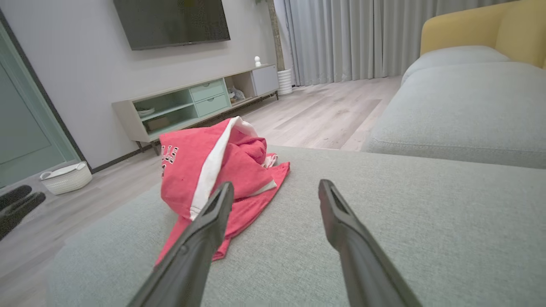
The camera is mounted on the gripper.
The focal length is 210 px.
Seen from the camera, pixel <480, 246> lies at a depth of 0.18 metres.
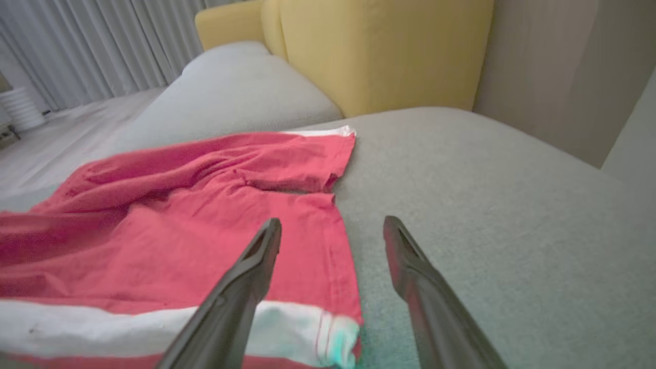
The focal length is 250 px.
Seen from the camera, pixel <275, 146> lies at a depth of 0.30 metres.
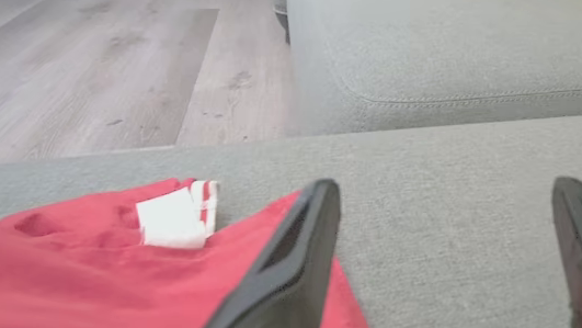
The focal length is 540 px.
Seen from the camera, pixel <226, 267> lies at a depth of 0.25 metres.
